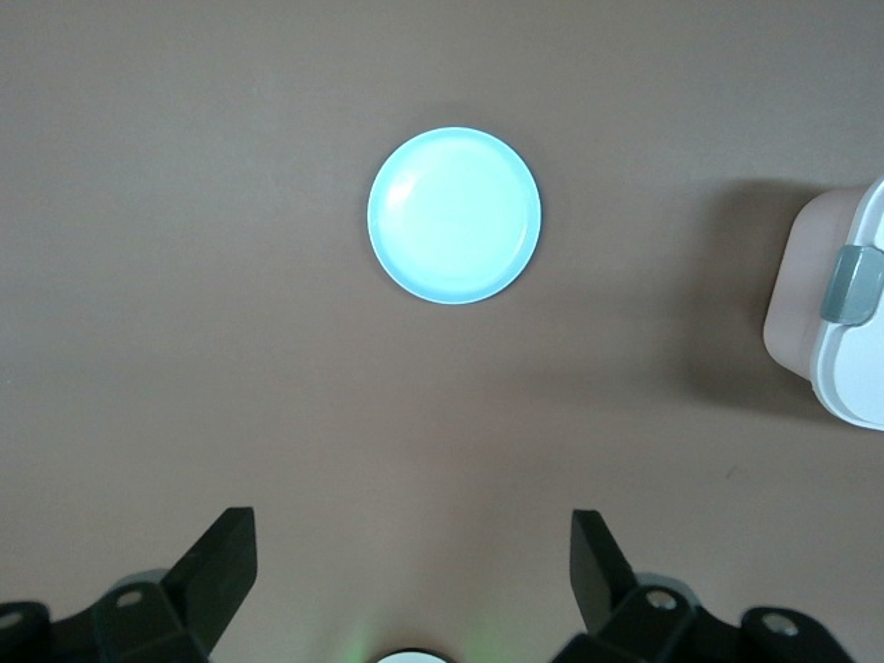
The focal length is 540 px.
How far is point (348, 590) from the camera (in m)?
0.687
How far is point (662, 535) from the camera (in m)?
0.657
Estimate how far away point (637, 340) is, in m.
0.609
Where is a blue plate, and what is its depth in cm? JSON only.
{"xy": [452, 200], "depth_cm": 57.9}
